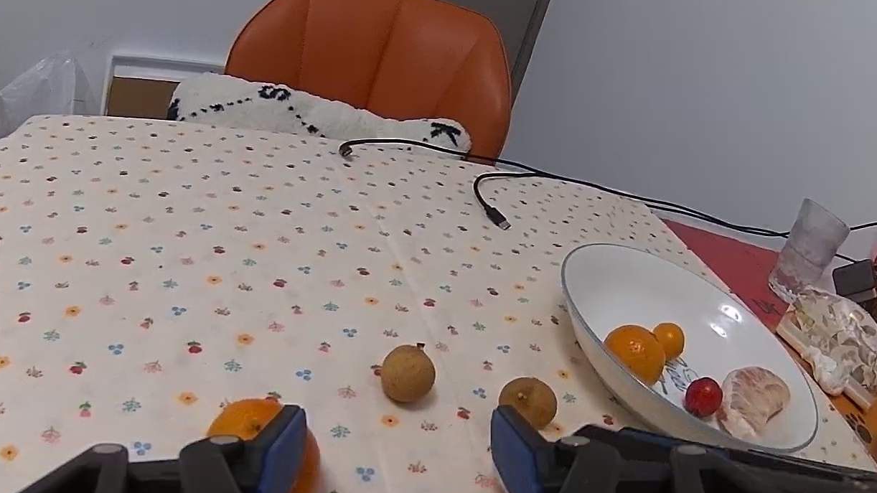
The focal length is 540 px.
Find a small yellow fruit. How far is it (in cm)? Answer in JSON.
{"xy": [407, 369], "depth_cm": 23.3}
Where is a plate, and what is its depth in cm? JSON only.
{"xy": [615, 285], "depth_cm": 36.3}
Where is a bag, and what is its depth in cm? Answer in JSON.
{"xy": [53, 87], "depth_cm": 113.9}
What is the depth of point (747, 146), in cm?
93.0
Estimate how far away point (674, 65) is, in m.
1.115
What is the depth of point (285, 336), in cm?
25.7
